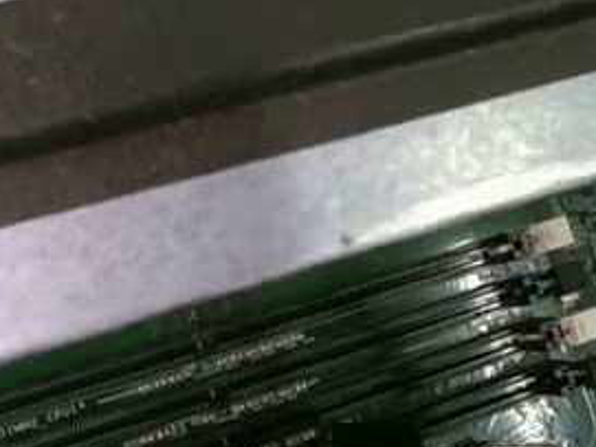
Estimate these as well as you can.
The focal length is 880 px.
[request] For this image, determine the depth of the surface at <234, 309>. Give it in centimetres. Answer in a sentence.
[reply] The surface at <234, 309> appears at a camera distance of 19.5 centimetres.
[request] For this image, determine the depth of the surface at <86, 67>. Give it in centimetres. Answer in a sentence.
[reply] The surface at <86, 67> appears at a camera distance of 4.6 centimetres.
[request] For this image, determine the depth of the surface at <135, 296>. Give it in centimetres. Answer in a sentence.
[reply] The surface at <135, 296> appears at a camera distance of 4.7 centimetres.
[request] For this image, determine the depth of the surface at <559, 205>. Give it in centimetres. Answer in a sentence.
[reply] The surface at <559, 205> appears at a camera distance of 20.9 centimetres.
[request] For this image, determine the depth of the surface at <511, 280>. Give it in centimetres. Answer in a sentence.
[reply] The surface at <511, 280> appears at a camera distance of 20.0 centimetres.
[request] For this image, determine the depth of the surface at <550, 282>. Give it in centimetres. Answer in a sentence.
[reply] The surface at <550, 282> appears at a camera distance of 19.5 centimetres.
